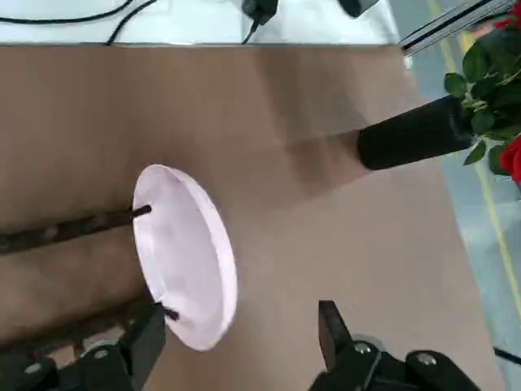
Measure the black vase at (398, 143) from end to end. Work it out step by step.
Actual size ≈ 19.5 cm
Edge pixels: (360, 159), (463, 119)
Apparent size = sqrt((463 - 360)^2 + (159 - 119)^2) = 110 px
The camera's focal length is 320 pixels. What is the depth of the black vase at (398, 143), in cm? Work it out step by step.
Distance = focal length * actual size / apparent size = 320 * 19.5 / 110 = 56.7 cm
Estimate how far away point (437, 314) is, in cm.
72.5
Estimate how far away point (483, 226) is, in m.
2.54
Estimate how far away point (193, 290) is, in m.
0.32
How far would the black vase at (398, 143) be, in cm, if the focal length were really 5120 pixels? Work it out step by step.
Distance = focal length * actual size / apparent size = 5120 * 19.5 / 110 = 907.6 cm
